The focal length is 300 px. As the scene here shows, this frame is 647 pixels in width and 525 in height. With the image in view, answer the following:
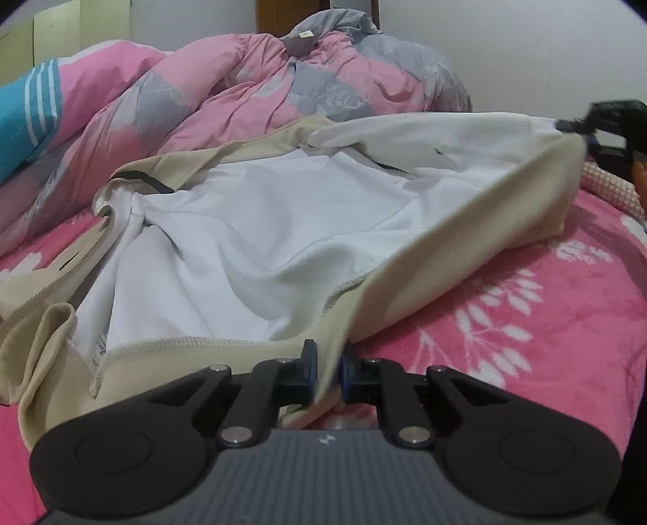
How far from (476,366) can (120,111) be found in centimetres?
66.9

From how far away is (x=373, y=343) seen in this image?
0.582 feet

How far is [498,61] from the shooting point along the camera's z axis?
1.104m

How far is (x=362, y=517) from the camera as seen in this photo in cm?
3.9

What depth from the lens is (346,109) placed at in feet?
1.822

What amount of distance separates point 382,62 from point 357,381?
0.794 metres

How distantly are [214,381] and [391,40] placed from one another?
984 mm

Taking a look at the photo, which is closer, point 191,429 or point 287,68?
point 191,429

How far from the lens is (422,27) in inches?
53.70

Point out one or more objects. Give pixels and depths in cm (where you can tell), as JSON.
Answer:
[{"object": "beige zip jacket", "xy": [259, 226]}, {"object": "blue striped cloth", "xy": [28, 117]}, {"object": "pink flowered sheet", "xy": [526, 323], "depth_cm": 17.7}]

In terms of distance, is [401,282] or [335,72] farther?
[335,72]

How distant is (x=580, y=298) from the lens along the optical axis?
0.608ft

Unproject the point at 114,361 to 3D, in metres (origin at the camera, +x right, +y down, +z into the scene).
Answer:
(-0.116, 0.047, 0.132)

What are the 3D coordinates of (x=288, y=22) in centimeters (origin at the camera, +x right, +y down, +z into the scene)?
(-31.9, -216.0, 187.7)

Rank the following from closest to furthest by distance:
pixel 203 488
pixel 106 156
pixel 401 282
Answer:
pixel 203 488, pixel 401 282, pixel 106 156

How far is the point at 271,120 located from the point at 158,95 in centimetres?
25.3

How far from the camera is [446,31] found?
1.248 m

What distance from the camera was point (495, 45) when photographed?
106.0 centimetres
